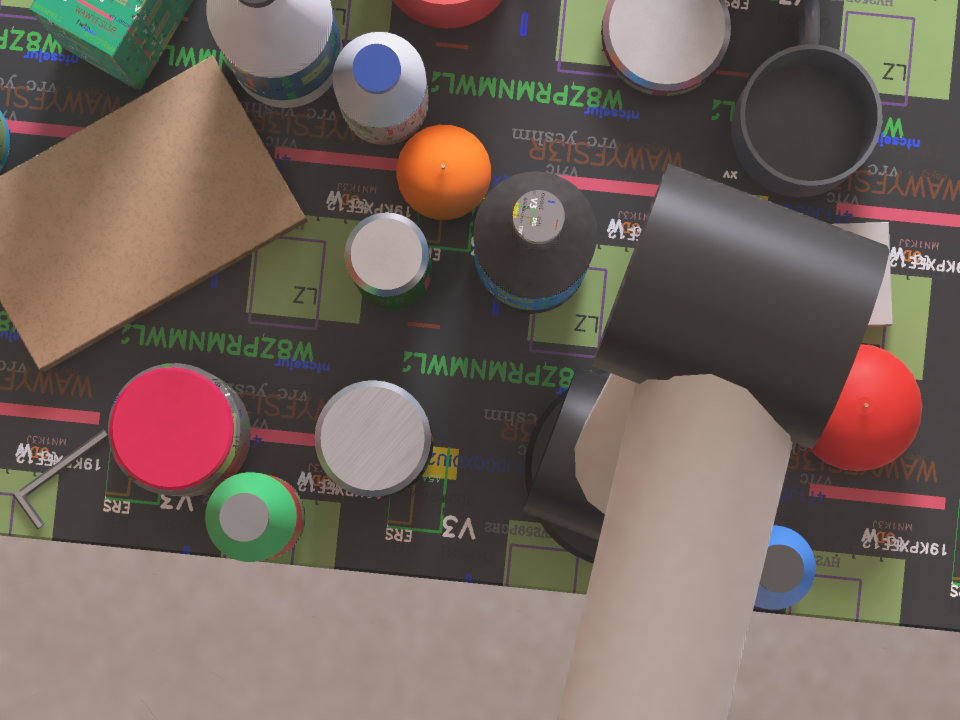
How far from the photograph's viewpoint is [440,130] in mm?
2144

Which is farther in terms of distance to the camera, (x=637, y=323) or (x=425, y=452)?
(x=425, y=452)

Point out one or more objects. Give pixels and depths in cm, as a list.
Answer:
- can [388,260]: 205.2 cm
- bottle [534,241]: 188.6 cm

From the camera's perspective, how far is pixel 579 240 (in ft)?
6.48

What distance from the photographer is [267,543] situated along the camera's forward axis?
2.04 meters

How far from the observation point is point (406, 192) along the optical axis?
2147 millimetres

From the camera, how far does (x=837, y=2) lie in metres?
2.19

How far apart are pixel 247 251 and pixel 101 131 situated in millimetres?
126

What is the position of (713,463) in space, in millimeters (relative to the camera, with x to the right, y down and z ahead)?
(105, 46, 1464)

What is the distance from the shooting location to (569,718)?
149.7 centimetres

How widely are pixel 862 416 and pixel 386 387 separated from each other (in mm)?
308

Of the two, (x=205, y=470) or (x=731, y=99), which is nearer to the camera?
(x=205, y=470)

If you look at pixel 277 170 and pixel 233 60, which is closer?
pixel 233 60

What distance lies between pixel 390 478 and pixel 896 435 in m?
0.33

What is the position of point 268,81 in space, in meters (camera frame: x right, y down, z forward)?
(-0.133, -0.176, 2.059)

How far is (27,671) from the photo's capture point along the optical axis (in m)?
3.10

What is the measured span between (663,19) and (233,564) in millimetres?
1090

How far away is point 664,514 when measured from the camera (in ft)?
4.82
